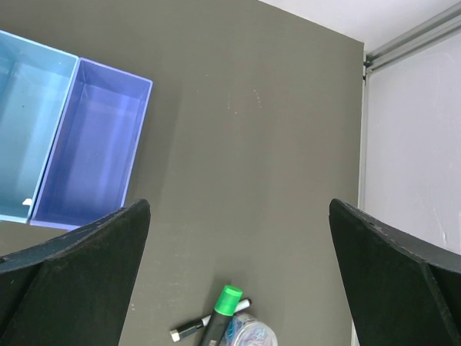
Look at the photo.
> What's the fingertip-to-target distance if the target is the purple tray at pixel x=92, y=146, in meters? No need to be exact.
About 0.28 m
